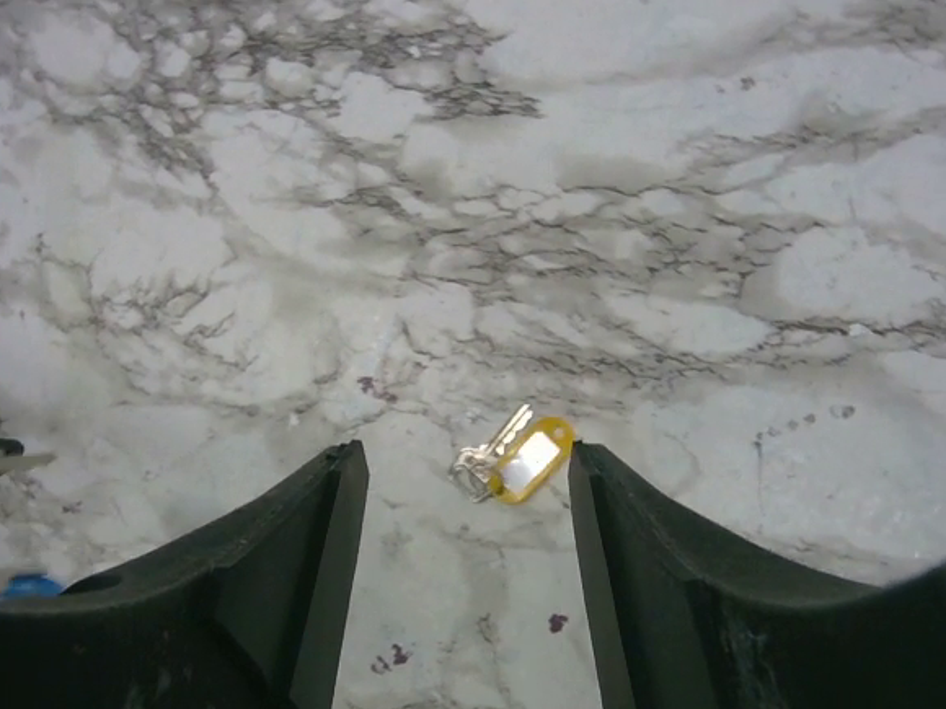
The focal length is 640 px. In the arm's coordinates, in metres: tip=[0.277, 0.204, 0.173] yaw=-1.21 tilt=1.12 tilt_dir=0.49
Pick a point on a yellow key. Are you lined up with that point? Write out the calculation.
Yellow key: pixel (540, 449)
Spot straight below the gripper: (571, 493)
Gap right in the image ≈ -0.014 m
Gap up in the image ≈ 0.021 m
Image right, in the arm's axes = (cos(yaw), sin(yaw)) = (cos(-1.21), sin(-1.21)) = (0.353, -0.936)
Image up, in the arm's axes = (-sin(yaw), cos(yaw)) = (0.936, 0.353)
Move = gap right × image right + gap up × image up = -0.014 × (0.353, -0.936) + 0.021 × (0.936, 0.353) = (0.015, 0.021) m
Goal = tip + move = (0.277, 0.204) + (0.015, 0.021) = (0.292, 0.225) m
Length of the move = √(0.015² + 0.021²) = 0.026 m
Lined up (within 0.02 m)? 0.026 ≥ 0.02, so no
